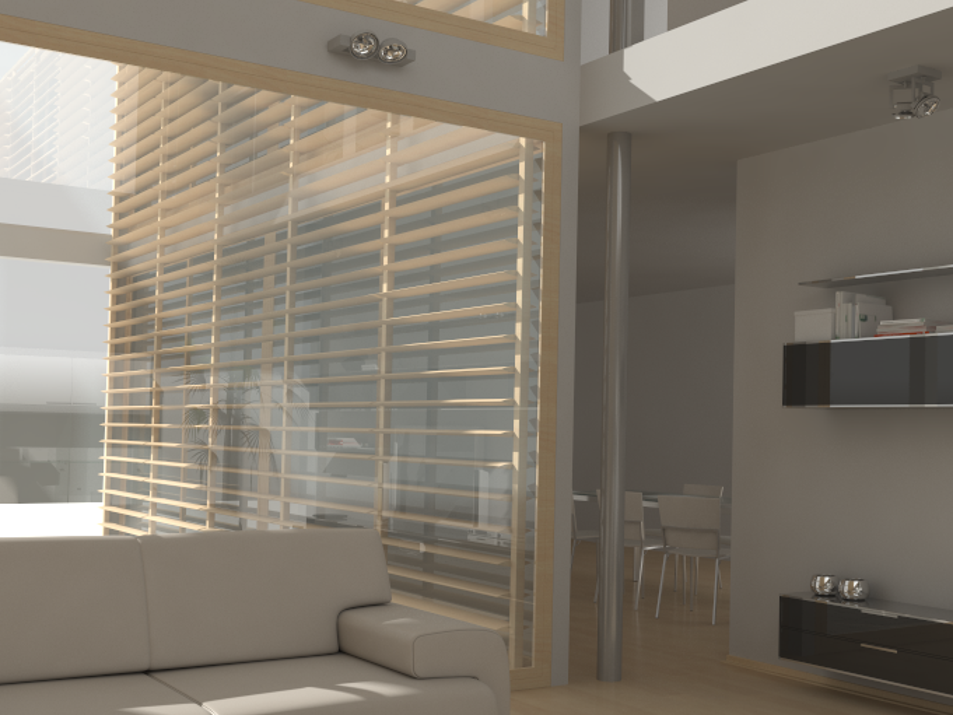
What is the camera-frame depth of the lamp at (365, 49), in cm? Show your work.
Opposite edges: (327, 42), (414, 57)
Actual size across the line of sight ≈ 37.8 cm
Apparent size = sqrt((414 - 327)^2 + (57 - 42)^2) = 88 px
Focal length ≈ 1240 px
Distance from the camera = focal length * actual size / apparent size = 1240 * 37.8 / 88 = 532.6 cm
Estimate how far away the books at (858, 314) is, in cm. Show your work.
Opposite edges: (852, 292), (852, 338)
Actual size across the line of sight ≈ 21.5 cm
Apparent size = 338 - 292 = 46 px
Distance from the camera = focal length * actual size / apparent size = 1240 * 21.5 / 46 = 579.6 cm
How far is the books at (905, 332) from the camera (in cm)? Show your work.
Opposite edges: (876, 332), (933, 328)
Actual size across the line of sight ≈ 25.6 cm
Apparent size = sqrt((933 - 876)^2 + (332 - 328)^2) = 57 px
Distance from the camera = focal length * actual size / apparent size = 1240 * 25.6 / 57 = 556.9 cm
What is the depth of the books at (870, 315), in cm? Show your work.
Opposite edges: (872, 295), (872, 337)
Actual size across the line of sight ≈ 19.3 cm
Apparent size = 337 - 295 = 42 px
Distance from the camera = focal length * actual size / apparent size = 1240 * 19.3 / 42 = 569.8 cm
